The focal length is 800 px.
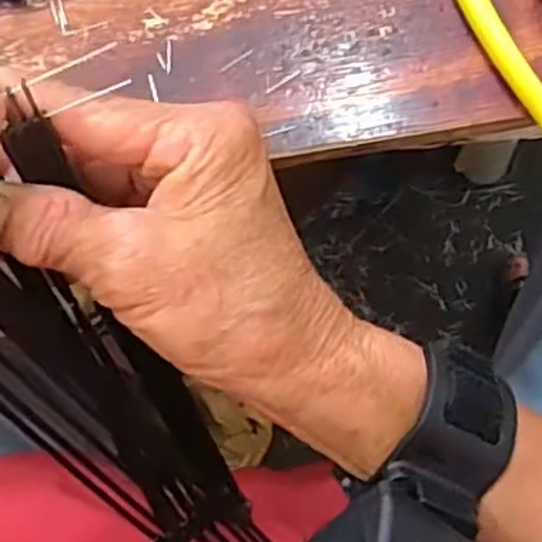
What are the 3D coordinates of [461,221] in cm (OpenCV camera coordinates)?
(25.4, -6.5, 104.3)

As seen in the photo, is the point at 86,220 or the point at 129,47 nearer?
the point at 86,220

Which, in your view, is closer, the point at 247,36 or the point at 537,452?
the point at 537,452

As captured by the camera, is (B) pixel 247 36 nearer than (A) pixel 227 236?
No

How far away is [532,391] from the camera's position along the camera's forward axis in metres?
0.482

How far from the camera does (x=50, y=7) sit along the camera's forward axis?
369 mm

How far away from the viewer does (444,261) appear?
1.015m

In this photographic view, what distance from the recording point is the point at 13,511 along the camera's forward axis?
1.671ft

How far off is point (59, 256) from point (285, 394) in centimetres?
7.9

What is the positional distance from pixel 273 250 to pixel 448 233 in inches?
32.89

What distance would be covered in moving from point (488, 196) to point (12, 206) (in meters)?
0.862

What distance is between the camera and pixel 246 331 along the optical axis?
237 mm

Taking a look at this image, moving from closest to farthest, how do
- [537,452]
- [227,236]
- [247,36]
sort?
[227,236]
[537,452]
[247,36]

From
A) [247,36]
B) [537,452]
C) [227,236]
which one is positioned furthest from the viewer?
[247,36]

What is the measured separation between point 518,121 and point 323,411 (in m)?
0.158

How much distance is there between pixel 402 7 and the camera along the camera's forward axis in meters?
0.345

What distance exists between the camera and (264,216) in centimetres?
24.3

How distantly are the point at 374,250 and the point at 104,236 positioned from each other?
0.815 m

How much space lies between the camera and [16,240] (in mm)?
247

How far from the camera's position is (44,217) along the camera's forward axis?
9.71 inches

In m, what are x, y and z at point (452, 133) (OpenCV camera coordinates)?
(0.079, -0.060, 0.337)

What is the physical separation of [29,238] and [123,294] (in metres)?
0.035

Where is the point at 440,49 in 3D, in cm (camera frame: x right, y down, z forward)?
(7.5, -9.9, 34.1)
